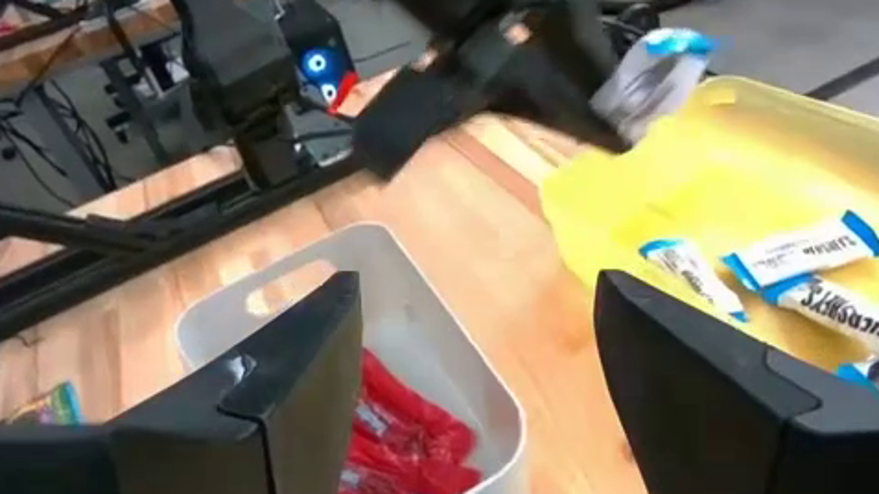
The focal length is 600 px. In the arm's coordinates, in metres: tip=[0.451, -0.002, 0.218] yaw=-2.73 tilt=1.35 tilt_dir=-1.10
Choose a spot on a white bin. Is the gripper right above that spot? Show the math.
White bin: at (413, 332)
Spot straight below the gripper: below the image
Gap right in the image: about -0.084 m
Gap up in the image: about 0.200 m
Image right, in the arm's axes = (cos(yaw), sin(yaw)) = (cos(-2.73), sin(-2.73)) = (-0.916, -0.400)
Image up, in the arm's axes = (-sin(yaw), cos(yaw)) = (0.400, -0.916)
Move = gap right * image right + gap up * image up = -0.084 * (-0.916, -0.400) + 0.200 * (0.400, -0.916) = (0.157, -0.150) m
Target = tip + move = (0.451, -0.002) + (0.157, -0.150) = (0.608, -0.152) m
Distance to move = sqrt(0.157^2 + (-0.150)^2) = 0.217 m
Lined up (within 0.02 m)? 0.217 >= 0.02, so no
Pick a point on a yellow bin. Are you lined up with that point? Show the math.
Yellow bin: at (765, 159)
Spot straight below the gripper: below the image
Gap right in the image: about 0.185 m
Gap up in the image: about 0.303 m
Image right, in the arm's axes = (cos(yaw), sin(yaw)) = (cos(-2.73), sin(-2.73)) = (-0.916, -0.400)
Image up, in the arm's axes = (-sin(yaw), cos(yaw)) = (0.400, -0.916)
Move = gap right * image right + gap up * image up = 0.185 * (-0.916, -0.400) + 0.303 * (0.400, -0.916) = (-0.048, -0.352) m
Target = tip + move = (0.451, -0.002) + (-0.048, -0.352) = (0.403, -0.354) m
Distance to move = sqrt((-0.048)^2 + (-0.352)^2) = 0.355 m
Lined up (within 0.02 m)? 0.355 >= 0.02, so no
